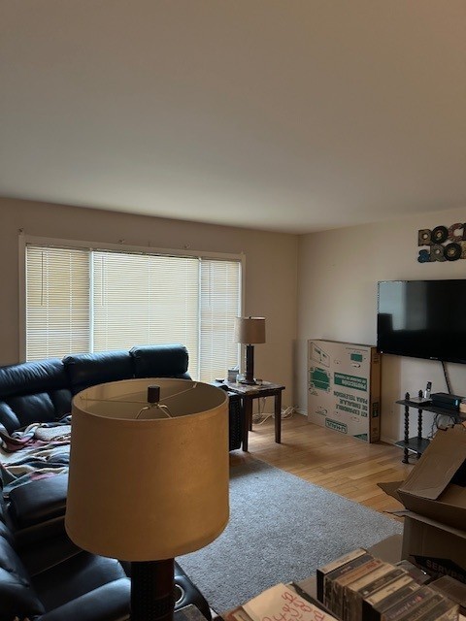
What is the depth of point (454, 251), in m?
4.219
